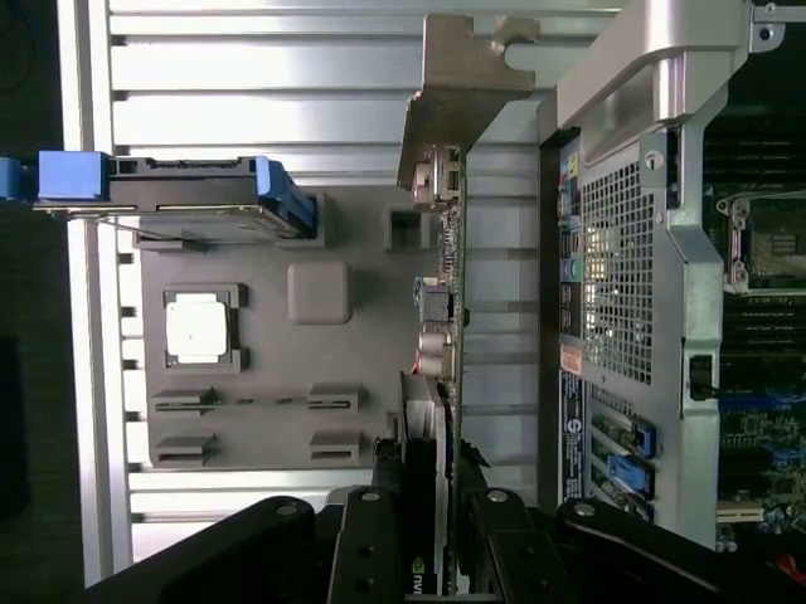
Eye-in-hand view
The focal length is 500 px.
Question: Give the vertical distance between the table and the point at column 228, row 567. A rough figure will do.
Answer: 285mm

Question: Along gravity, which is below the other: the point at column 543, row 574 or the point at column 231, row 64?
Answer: the point at column 231, row 64

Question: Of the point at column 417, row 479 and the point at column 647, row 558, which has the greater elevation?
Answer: the point at column 647, row 558

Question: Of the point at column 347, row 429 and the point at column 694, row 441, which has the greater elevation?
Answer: the point at column 694, row 441

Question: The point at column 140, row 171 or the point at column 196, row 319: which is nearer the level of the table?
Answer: the point at column 196, row 319

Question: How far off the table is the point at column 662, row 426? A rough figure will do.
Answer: 140mm

